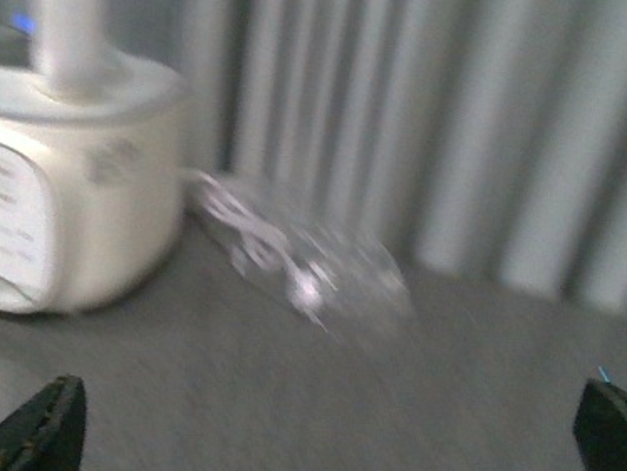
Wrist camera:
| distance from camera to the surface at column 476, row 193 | 27.2 in. |
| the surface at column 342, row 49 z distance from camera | 25.5 in. |
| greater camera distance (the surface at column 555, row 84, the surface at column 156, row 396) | The surface at column 555, row 84. |
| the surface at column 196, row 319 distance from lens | 21.9 in. |
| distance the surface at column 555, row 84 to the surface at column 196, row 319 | 15.8 in. |
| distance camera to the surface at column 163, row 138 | 20.8 in. |
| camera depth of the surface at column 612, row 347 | 25.1 in. |
